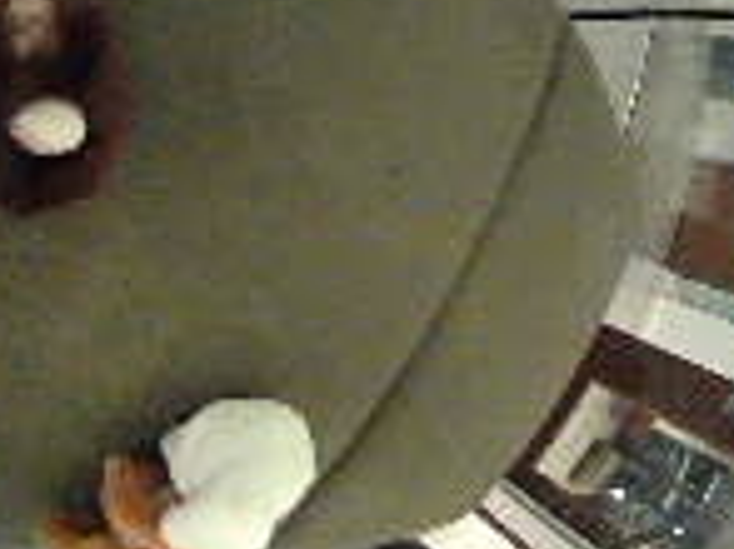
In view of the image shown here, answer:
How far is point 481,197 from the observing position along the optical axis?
0.325 meters

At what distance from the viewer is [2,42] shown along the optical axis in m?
0.047

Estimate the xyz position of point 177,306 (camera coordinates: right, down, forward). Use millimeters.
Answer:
(-107, 22, 201)

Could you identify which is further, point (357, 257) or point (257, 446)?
point (357, 257)

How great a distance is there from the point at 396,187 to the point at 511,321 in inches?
10.55

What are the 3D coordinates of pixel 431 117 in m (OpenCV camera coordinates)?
(0.050, -0.111, 0.257)

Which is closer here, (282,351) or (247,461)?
(247,461)

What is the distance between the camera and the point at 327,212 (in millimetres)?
235

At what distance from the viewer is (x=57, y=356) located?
0.169m

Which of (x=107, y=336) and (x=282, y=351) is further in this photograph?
(x=282, y=351)

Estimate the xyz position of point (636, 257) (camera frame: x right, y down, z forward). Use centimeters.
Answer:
(128.9, -2.0, 161.9)

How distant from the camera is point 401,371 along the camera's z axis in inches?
13.98

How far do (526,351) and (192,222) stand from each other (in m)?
0.478

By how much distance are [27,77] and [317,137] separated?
0.543ft

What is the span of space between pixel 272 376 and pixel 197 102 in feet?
0.624

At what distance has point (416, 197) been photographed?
276 millimetres

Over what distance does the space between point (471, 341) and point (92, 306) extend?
1.151 ft

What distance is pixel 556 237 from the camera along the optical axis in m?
0.447

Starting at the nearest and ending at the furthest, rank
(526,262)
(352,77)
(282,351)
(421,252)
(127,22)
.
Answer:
(127,22) → (352,77) → (282,351) → (421,252) → (526,262)

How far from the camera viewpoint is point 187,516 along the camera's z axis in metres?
0.154

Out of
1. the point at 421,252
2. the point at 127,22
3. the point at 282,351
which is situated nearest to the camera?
the point at 127,22

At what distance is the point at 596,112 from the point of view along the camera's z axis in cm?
42.5

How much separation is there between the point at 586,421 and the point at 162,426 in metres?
2.583
